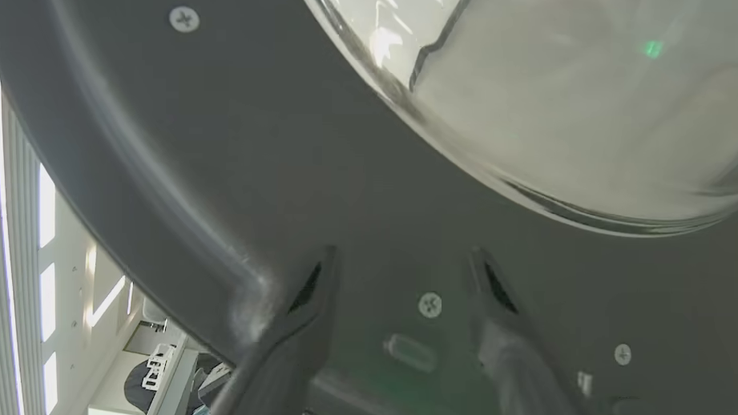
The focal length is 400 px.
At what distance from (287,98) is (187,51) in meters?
0.02

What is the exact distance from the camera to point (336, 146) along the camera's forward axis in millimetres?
90

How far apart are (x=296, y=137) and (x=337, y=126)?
0.033 feet

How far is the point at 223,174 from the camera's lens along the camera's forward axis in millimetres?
83

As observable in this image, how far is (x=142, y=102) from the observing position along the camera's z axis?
0.08m

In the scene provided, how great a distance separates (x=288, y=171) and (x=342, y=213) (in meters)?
0.01

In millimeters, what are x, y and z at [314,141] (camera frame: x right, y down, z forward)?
(-12, -15, 88)

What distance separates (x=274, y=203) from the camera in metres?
0.09

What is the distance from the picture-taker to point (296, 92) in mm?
88

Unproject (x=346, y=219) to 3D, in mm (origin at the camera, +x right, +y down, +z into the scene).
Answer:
(-5, 3, 91)

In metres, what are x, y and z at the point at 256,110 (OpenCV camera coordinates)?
(-0.024, -0.021, 0.084)

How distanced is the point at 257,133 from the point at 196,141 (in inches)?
0.48

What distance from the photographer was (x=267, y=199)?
0.09m

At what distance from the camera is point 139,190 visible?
8.8 centimetres

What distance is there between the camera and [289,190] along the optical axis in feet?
0.28

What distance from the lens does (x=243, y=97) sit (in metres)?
0.08
